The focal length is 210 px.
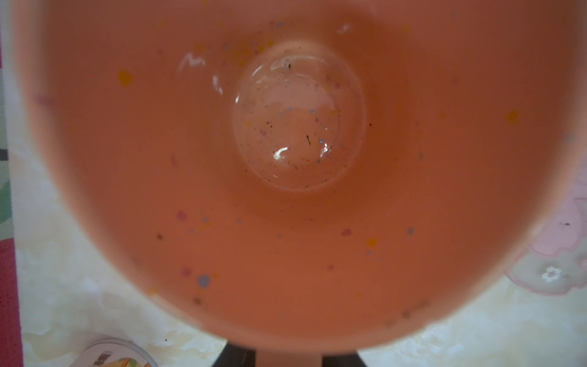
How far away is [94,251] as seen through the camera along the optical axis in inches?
6.12

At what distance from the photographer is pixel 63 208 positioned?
150 mm

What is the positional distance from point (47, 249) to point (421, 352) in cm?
29.7

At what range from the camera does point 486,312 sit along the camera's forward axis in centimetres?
14.6

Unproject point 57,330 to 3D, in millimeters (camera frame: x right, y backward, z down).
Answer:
(-196, -173, 119)

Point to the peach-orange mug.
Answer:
(286,222)

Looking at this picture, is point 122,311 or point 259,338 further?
point 122,311

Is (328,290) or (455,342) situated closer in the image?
(328,290)

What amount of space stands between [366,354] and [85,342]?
0.765 feet

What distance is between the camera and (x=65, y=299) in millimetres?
166

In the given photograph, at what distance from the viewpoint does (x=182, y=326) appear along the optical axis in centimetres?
16.4

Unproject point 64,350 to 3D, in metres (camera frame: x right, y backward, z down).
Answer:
(-0.194, -0.177, 0.138)

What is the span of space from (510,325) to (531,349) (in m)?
0.026

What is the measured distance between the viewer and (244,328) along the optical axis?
41mm

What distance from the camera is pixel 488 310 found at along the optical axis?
0.478 feet

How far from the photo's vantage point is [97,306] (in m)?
0.165

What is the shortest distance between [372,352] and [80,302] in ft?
0.773

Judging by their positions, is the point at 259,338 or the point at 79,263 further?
the point at 79,263
